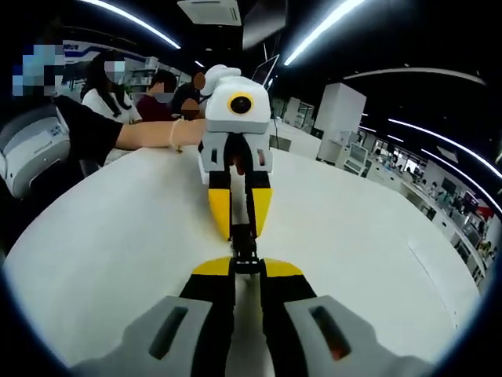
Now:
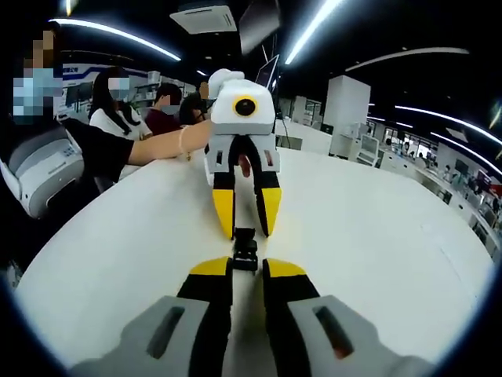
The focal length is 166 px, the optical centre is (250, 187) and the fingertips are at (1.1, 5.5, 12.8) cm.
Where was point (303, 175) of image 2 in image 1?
[291, 177]
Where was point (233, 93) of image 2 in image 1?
[229, 89]
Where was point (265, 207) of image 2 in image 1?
[254, 208]
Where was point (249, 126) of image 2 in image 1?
[243, 124]
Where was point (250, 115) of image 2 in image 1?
[245, 113]
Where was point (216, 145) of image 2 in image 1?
[210, 143]
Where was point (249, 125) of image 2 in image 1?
[243, 123]
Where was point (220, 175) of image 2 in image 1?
[216, 174]
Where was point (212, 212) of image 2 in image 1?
[205, 210]
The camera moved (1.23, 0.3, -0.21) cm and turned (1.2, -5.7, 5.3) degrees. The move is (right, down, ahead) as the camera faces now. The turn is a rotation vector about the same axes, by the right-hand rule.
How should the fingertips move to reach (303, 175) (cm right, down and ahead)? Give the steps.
Same point in image 1: (291, 177)
Lens distortion: small
Corrected for the turn = (291, 177) rotated by (-1.2, 5.7, -5.3) degrees = (308, 176)
Disparity in x = 308 - 303 = 5 px, too small to triangulate
Depth by eye ≈ 35.6 cm
Right of the camera ≈ 11.8 cm
Down from the camera ≈ -2.7 cm
Offset = (right, down, depth) - fingertips = (11.8, -2.7, 35.6) - (1.1, 5.5, 12.8) = (10.7, -8.2, 22.8) cm
Would closing now pinch that exact spot? no
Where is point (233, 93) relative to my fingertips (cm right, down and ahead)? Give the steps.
Same point in image 1: (229, 89)
Lens distortion: too large to triangulate
Depth by eye ≈ 13.6 cm
Right of the camera ≈ -1.6 cm
Down from the camera ≈ -8.8 cm
Offset = (right, down, depth) - fingertips = (-1.6, -8.8, 13.6) - (1.1, 5.5, 12.8) = (-2.7, -14.3, 0.8) cm
Would closing now pinch that exact spot? no
